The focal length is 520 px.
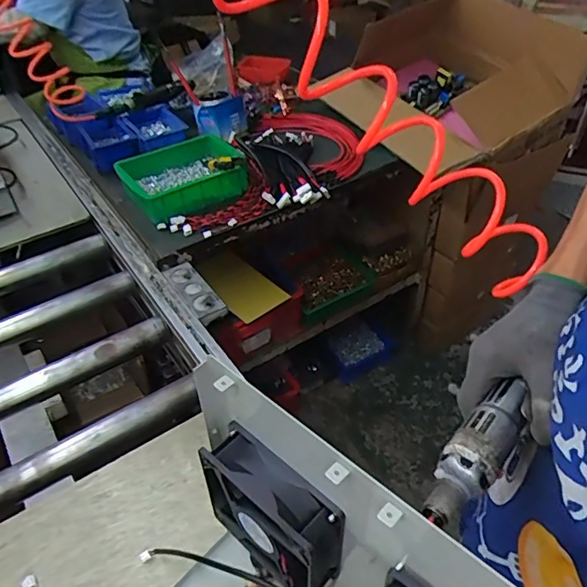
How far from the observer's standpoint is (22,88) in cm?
152.2

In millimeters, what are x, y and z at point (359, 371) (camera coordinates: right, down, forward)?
(211, 249, 1677)

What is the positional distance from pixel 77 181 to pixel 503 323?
102.7cm

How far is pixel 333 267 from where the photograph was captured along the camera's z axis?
1.469 metres

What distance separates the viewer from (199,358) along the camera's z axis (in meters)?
0.832

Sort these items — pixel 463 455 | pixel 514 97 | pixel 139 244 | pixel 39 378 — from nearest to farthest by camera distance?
pixel 463 455 < pixel 39 378 < pixel 139 244 < pixel 514 97

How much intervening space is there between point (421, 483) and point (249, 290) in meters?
0.699

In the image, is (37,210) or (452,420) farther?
(452,420)

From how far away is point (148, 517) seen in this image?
24.55 inches

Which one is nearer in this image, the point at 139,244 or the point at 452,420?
the point at 139,244

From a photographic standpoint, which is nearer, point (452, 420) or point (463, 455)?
point (463, 455)

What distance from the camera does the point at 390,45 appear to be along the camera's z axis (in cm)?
138.7

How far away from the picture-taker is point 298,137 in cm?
129.4

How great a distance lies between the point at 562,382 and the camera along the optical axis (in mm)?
338

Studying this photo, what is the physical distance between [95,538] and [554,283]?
1.843 feet

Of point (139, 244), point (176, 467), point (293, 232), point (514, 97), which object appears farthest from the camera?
point (293, 232)

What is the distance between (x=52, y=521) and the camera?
0.621 meters

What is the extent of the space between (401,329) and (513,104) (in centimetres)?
74.5

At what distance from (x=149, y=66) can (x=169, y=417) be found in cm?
145.1

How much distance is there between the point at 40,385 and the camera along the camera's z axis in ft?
2.616

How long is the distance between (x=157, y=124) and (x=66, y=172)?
0.245m

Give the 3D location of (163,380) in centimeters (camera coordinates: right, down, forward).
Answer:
(-30.9, 20.7, 124.2)

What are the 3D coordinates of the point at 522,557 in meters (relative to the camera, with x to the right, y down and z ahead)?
(0.185, 0.214, 0.424)
